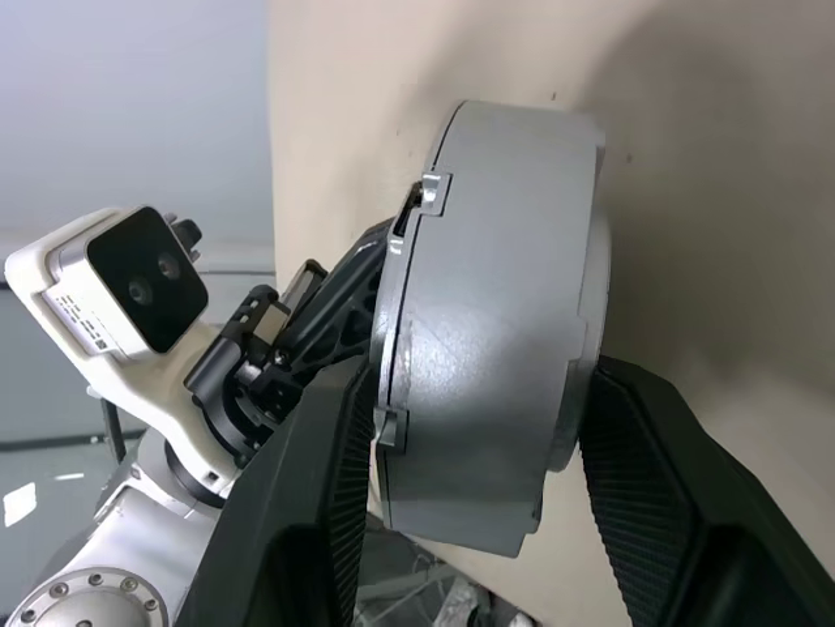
Find the true width of the motor housing.
Around 1.4 in.
Work out how far the lid is from the camera's viewpoint.
Around 3.2 in.
What's the real length of the motor housing, longest dimension?
Around 3.3 in.
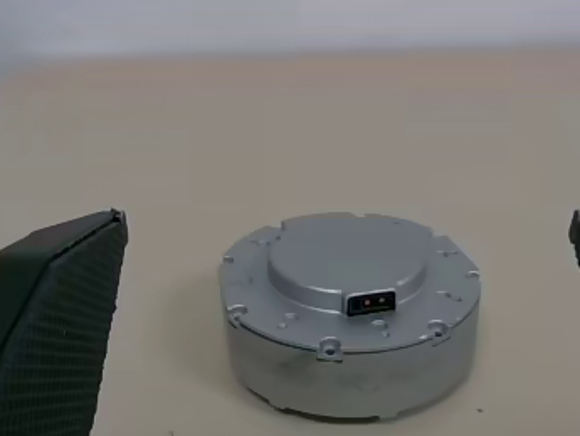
Find the true width of the housing.
Around 3.2 in.
Work out how far the housing is from the camera's viewpoint.
Around 7.8 in.
